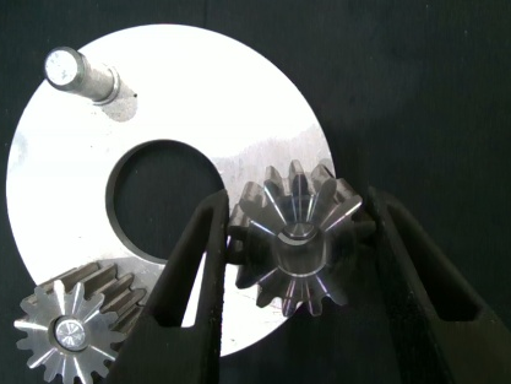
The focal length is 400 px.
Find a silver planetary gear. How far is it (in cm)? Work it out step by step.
Pixel: (81, 308)
Edge pixels: (44, 376), (100, 267)
Apparent size = sqrt((100 - 44)**2 + (376 - 267)**2) = 123 px
Real size ~ 4.4 cm
Depth = focal length * real size / apparent size = 400 * 4.4 / 123 = 14.3 cm
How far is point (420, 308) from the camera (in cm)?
7.9
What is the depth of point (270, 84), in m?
0.150
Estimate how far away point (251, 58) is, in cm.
15.0
